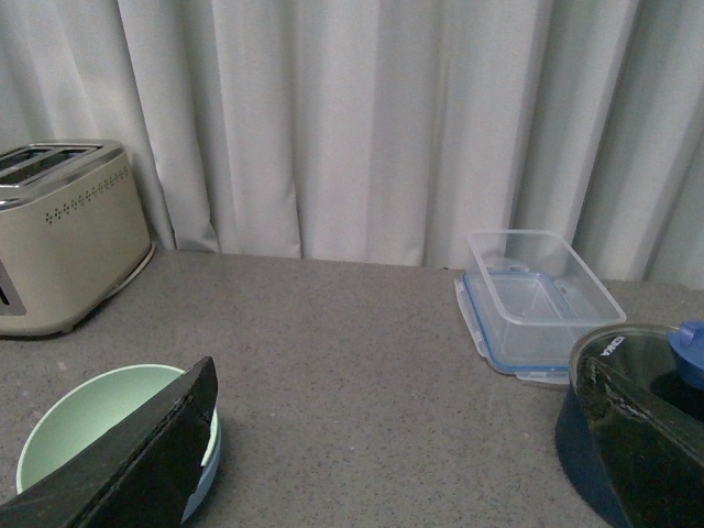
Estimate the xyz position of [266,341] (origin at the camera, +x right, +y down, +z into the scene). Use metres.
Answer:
(-0.104, 0.087, 0.530)

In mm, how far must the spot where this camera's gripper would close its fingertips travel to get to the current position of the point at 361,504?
303

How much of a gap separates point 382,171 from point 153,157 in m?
0.34

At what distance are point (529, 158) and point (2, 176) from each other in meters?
0.66

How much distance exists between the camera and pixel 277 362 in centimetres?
49.6

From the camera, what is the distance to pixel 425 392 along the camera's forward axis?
17.88 inches

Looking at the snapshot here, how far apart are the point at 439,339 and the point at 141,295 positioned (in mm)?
419

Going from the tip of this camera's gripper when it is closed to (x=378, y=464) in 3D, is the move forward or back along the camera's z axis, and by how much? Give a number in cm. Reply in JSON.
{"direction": "forward", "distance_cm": 28.2}

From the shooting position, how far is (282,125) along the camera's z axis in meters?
0.59

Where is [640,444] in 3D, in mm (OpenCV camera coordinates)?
(54, 33, 81)

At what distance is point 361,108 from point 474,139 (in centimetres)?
15.4

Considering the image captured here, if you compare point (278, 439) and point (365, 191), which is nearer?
point (278, 439)

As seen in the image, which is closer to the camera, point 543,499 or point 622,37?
point 543,499

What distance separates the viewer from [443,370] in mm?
482

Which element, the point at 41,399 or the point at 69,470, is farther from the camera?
the point at 41,399

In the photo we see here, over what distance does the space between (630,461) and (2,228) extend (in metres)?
0.56

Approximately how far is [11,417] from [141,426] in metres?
0.49

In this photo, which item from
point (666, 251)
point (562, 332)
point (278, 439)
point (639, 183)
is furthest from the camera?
point (666, 251)

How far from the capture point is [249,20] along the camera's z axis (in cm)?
51.7

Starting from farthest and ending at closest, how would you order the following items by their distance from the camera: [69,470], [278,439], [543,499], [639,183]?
[639,183] > [278,439] > [543,499] > [69,470]

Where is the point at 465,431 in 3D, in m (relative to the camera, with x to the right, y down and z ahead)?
(0.106, 0.153, 0.410)

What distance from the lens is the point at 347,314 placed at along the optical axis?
579 millimetres

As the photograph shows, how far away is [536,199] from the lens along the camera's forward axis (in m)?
0.62

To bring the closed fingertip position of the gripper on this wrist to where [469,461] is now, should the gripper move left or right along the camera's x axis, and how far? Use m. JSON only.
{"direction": "right", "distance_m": 0.095}

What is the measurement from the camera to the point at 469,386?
46.0 centimetres

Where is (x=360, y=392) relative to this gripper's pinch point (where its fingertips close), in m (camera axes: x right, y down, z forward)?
(0.000, 0.105, 0.355)

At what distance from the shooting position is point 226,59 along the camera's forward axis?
21.29 inches
